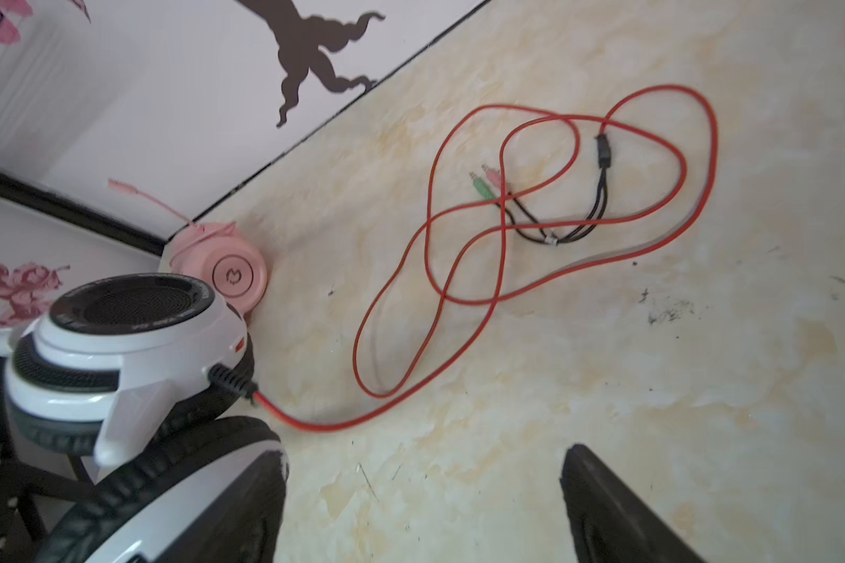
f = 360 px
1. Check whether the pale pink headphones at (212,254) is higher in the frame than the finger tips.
yes
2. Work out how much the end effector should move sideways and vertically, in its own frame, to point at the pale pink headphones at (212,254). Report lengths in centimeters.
25.6 cm to the left and 10.4 cm down
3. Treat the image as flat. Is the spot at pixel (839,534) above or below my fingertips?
below
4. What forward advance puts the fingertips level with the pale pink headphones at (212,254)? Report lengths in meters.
0.343 m
